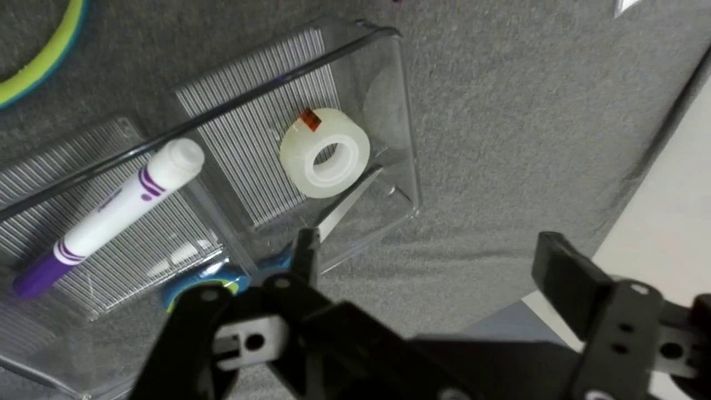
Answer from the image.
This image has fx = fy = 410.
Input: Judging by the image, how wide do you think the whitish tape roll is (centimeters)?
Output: Approx. 5.6 cm.
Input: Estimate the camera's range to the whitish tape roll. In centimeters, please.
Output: Approx. 26.8 cm.
